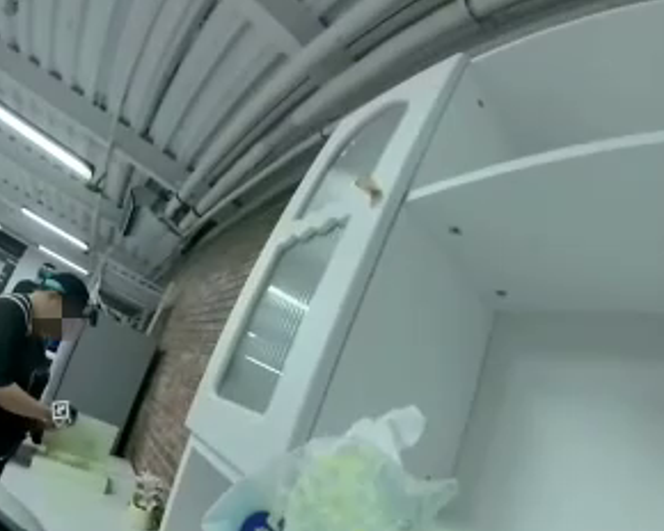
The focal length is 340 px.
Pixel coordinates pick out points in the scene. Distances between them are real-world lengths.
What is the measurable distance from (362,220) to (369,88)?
1181 mm

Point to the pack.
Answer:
(323, 490)

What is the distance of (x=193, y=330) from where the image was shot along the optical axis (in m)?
2.021

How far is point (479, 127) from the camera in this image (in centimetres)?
50.7

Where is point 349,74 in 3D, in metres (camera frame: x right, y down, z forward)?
(0.044, -0.730, 1.332)

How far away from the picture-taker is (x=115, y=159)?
10.528ft

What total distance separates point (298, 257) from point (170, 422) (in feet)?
4.990

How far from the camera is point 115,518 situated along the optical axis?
3.241ft

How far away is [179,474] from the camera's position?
1.433ft

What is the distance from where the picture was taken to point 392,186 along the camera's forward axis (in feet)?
1.245

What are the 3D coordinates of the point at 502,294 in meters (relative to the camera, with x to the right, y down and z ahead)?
(0.229, 0.030, 0.436)

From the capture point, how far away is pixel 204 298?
2180 millimetres

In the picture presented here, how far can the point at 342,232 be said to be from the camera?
432mm

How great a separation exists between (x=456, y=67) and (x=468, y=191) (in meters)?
0.292

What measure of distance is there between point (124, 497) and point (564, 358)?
1.686 m

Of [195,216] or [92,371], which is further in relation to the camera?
[195,216]

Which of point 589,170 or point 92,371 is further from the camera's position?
point 92,371

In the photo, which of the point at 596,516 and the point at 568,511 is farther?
the point at 568,511
